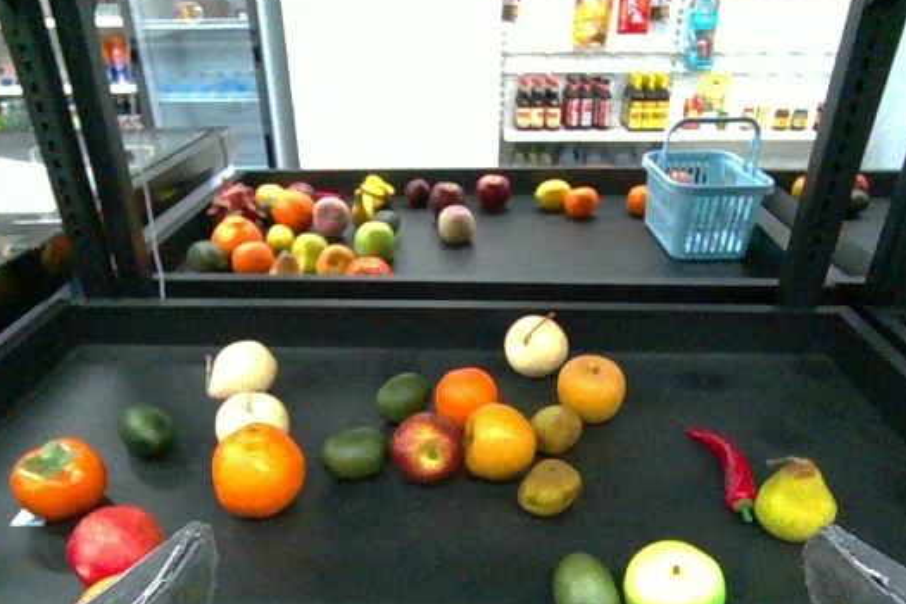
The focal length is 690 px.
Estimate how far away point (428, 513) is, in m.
0.742
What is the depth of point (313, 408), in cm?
94.4
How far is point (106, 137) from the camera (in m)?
0.986
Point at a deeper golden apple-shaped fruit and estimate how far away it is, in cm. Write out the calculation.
Pixel: (591, 387)
Opposite edges: (567, 362), (617, 412)
Span in pixels = √((617 - 567)² + (412 - 362)²) = 71 px
Real span ≈ 9.2 cm
Distance = focal length · real span / span in pixels = 690 · 9.2 / 71 = 89.4 cm
